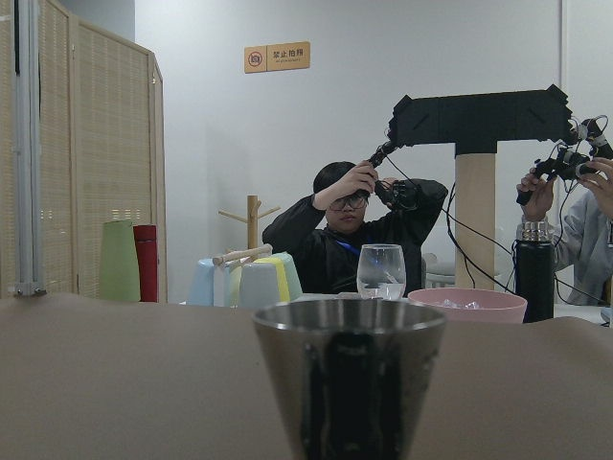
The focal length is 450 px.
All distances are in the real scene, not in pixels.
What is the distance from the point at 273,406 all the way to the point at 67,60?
1.57 m

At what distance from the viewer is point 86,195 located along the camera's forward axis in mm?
1606

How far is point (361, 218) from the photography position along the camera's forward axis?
1.58 m

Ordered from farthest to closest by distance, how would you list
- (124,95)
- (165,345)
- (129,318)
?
(124,95) → (129,318) → (165,345)

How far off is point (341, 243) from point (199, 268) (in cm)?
81.7

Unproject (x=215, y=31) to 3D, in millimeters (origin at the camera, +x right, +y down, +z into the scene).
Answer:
(-546, -1207, 2668)

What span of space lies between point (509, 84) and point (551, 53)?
0.798 feet

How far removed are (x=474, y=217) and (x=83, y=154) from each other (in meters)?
1.33

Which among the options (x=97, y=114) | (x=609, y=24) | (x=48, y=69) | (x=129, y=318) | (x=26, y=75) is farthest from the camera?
(x=609, y=24)

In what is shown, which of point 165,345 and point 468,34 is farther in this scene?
point 468,34

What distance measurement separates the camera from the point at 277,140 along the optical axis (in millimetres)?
2603

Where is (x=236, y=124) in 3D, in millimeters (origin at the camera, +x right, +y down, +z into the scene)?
(-423, -646, 2655)

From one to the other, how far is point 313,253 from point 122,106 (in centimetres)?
97.2

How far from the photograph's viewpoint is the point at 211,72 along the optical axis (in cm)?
268.4

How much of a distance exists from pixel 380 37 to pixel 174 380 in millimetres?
2438

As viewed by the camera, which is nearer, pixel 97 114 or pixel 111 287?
pixel 111 287

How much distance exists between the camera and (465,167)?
45.07 inches

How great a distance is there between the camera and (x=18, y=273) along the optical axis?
0.75 m

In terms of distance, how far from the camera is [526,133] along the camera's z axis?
109.9 cm

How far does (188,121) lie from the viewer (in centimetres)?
273.0

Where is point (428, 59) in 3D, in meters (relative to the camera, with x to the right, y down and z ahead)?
(0.654, -0.929, 2.397)

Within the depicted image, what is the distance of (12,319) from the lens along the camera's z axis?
61.7 cm

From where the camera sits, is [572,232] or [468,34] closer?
[572,232]
